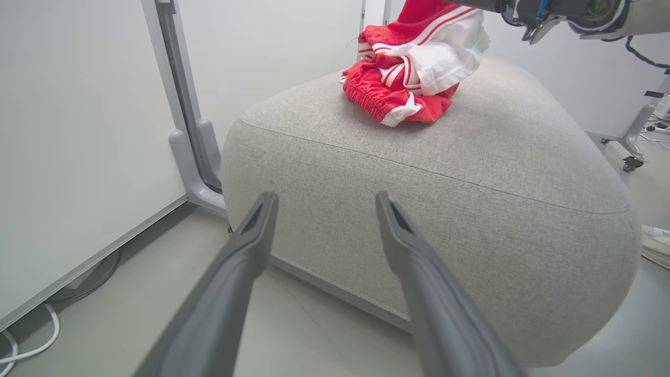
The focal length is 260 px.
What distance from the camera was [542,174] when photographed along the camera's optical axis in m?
0.257

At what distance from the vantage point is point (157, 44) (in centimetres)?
48.7

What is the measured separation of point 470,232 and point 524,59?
117.9cm

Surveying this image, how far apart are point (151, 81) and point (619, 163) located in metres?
1.678

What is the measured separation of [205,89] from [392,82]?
0.504 meters

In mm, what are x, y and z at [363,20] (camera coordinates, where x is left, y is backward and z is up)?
(-140, -1260, 802)

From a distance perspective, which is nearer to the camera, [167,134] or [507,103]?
[507,103]

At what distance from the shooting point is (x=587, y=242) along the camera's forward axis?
0.228 meters

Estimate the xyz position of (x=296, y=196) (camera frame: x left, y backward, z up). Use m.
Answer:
(0.054, -0.351, -0.021)

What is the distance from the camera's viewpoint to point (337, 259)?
36.8cm

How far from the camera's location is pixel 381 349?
43.8cm

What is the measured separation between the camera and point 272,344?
438mm

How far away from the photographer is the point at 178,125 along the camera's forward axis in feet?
1.905

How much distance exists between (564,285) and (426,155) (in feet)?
0.597

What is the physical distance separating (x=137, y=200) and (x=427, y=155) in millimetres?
584

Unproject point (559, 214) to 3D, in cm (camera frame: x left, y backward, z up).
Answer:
(-21.2, -23.6, -3.1)

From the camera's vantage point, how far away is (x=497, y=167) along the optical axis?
0.267m

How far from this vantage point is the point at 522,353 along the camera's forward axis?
0.294 m

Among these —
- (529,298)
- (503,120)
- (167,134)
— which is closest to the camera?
(529,298)

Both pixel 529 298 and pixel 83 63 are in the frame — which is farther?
pixel 83 63

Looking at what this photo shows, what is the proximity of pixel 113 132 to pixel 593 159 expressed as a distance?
72.8 cm

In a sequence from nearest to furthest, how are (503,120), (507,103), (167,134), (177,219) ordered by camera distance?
1. (503,120)
2. (507,103)
3. (167,134)
4. (177,219)

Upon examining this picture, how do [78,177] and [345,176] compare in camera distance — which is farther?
[78,177]
